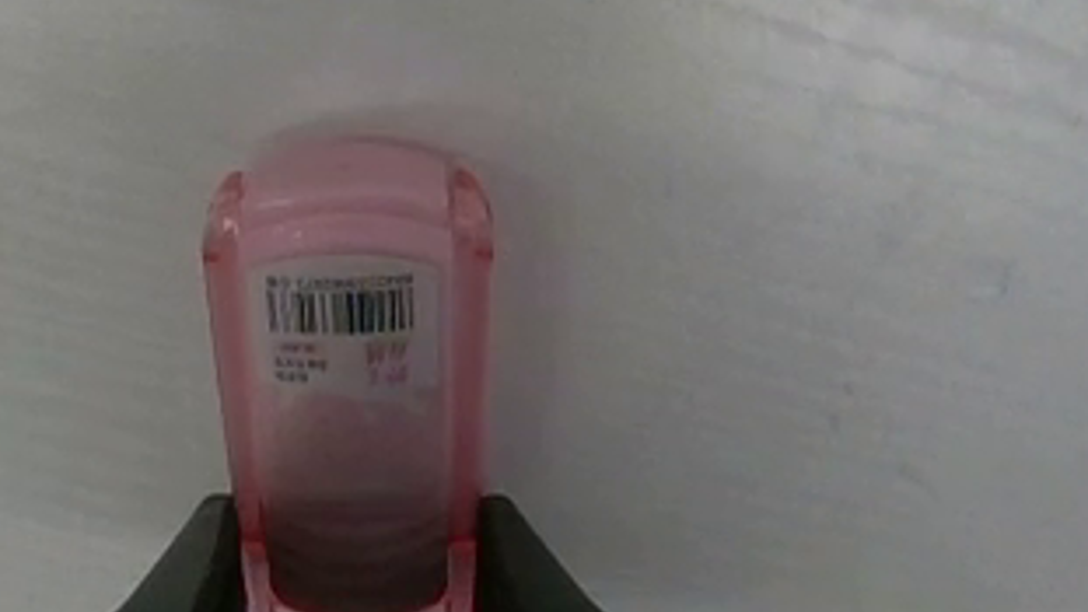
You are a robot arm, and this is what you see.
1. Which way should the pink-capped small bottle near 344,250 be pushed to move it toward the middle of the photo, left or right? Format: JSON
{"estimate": "right"}
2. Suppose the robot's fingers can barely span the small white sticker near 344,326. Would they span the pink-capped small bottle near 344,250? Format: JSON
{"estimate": "no"}
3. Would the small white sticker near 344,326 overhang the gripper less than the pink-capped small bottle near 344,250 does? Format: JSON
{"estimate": "yes"}
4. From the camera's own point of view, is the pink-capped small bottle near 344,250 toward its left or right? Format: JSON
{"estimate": "left"}
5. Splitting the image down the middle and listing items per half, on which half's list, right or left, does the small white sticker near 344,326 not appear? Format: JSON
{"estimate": "right"}
